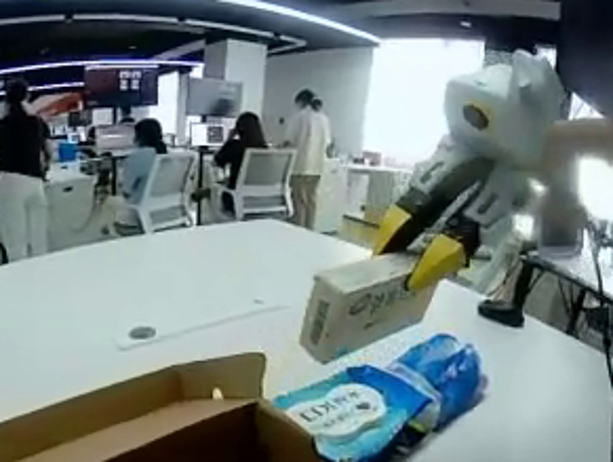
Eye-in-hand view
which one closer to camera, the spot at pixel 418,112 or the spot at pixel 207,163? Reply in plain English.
Going with the spot at pixel 207,163.
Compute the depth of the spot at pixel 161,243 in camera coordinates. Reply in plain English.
Depth: 1.09 metres.
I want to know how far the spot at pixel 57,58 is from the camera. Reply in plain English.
Maybe 5.48 metres.
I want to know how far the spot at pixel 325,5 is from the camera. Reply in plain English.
Depth: 4.83 metres.
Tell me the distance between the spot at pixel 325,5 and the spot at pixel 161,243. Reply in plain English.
4.70 metres or so.
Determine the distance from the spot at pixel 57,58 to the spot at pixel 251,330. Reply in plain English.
Just about 6.60 metres.
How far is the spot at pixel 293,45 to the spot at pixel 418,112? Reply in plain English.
Around 2.29 metres.
